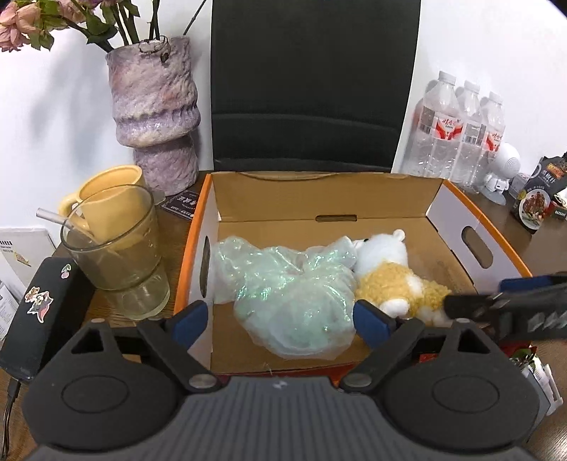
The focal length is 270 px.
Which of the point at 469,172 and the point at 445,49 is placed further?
the point at 469,172

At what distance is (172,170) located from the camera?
14.04 inches

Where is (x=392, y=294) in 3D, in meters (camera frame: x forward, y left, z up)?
(0.185, -0.083, -0.041)

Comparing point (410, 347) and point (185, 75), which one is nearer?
point (410, 347)

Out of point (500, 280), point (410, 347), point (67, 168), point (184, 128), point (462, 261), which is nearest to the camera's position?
point (410, 347)

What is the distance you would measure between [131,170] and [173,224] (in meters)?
0.092

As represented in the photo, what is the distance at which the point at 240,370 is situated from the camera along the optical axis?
0.626 ft

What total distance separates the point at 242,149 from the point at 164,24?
23.6cm

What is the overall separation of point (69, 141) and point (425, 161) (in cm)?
71.4

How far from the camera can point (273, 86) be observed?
0.277 meters

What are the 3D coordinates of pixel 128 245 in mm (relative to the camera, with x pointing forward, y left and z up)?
(163, 107, -4)

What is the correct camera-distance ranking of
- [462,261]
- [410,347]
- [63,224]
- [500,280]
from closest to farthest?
[410,347] < [63,224] < [500,280] < [462,261]

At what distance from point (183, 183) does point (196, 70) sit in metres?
0.178

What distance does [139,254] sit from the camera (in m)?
0.176

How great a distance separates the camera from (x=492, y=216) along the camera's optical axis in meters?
0.393

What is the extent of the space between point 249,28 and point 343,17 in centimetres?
10.8

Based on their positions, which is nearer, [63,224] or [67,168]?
[63,224]

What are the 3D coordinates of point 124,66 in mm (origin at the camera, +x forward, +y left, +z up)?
(230, 192, 211)

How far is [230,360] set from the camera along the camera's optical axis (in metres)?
0.196

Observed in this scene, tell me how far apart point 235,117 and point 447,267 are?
0.323 meters

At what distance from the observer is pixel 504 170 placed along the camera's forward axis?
0.396 m

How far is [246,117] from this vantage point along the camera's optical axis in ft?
0.990

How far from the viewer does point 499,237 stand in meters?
0.227
